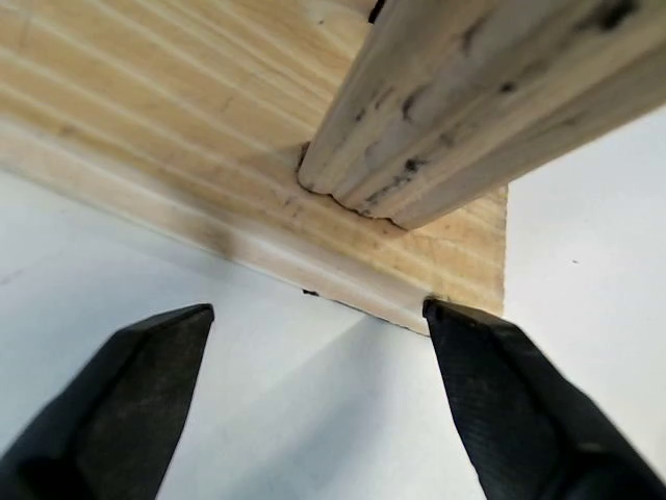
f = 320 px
the spot at [474, 160] vs the spot at [308, 36] closest: spot at [474, 160]
how much farther the spot at [488, 183] is than the spot at [597, 58] (centimeters): 3
distance from the spot at [488, 183] to the spot at [597, 58] (centimeters): 3
the spot at [446, 138] depth estimate (centimeters): 7
the spot at [66, 70] depth value (centimeters): 9
distance from camera to the spot at [329, 35] (centimeters): 13
point-to-point distance the spot at [474, 160]–the spot at [66, 70] (centimeters): 11
